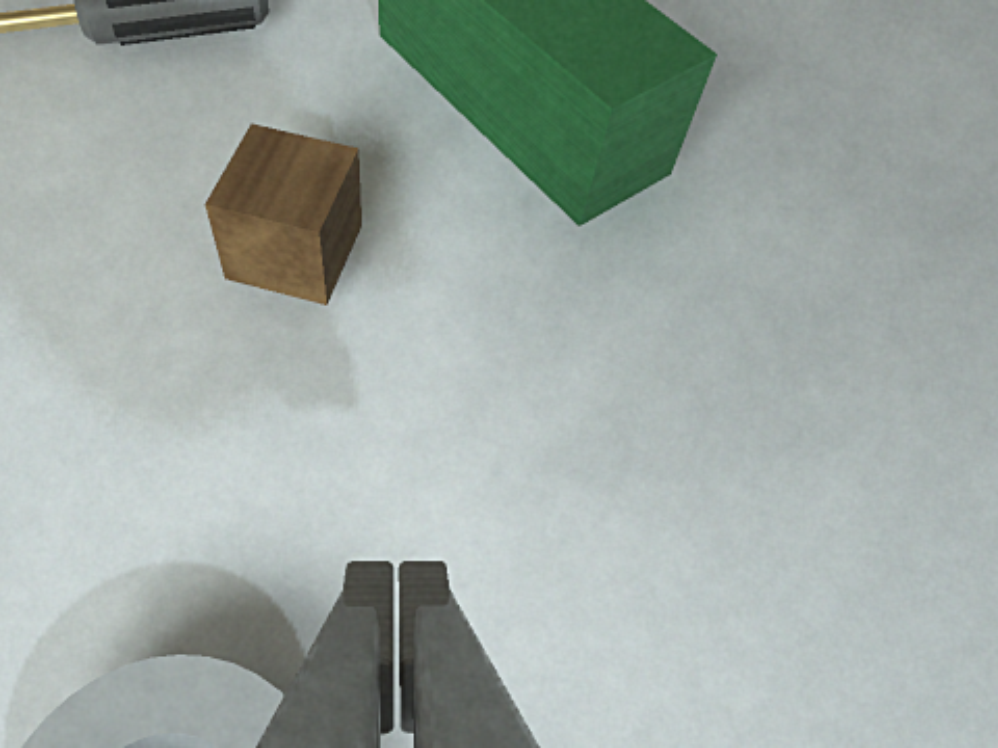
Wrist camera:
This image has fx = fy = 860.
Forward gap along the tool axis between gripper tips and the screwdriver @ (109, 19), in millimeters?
155 mm.
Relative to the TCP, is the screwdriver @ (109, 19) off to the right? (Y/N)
N
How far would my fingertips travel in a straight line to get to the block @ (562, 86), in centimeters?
My estimate: 14.2 cm.
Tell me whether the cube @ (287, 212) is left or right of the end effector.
Left, as far as I can tell.
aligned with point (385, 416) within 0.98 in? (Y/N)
Y
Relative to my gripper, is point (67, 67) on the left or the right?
Confirmed: left.
